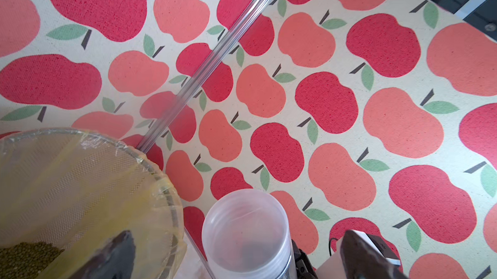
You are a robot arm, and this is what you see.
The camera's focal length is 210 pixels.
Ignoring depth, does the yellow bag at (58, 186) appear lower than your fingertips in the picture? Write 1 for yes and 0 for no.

0

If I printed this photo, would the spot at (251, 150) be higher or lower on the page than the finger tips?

higher

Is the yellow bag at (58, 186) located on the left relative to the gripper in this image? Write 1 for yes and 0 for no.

1

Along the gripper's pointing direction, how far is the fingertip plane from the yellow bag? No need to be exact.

around 183 millimetres

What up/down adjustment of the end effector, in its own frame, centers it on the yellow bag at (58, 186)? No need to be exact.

down: 142 millimetres

